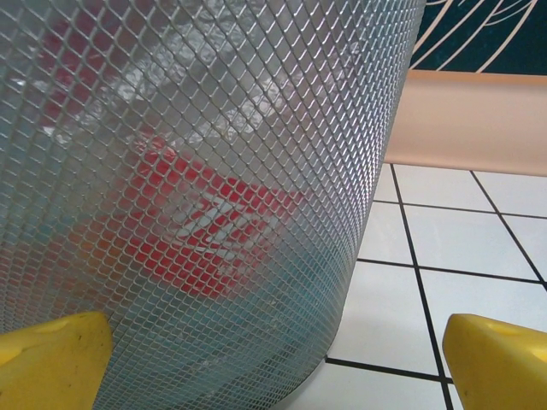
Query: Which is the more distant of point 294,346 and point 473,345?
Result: Point 294,346
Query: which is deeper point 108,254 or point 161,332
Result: Point 161,332
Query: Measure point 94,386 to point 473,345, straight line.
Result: 9.7 cm
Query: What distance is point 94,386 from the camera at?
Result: 8.8 cm
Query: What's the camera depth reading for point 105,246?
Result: 8.9 cm
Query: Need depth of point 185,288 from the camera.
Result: 10.5 cm
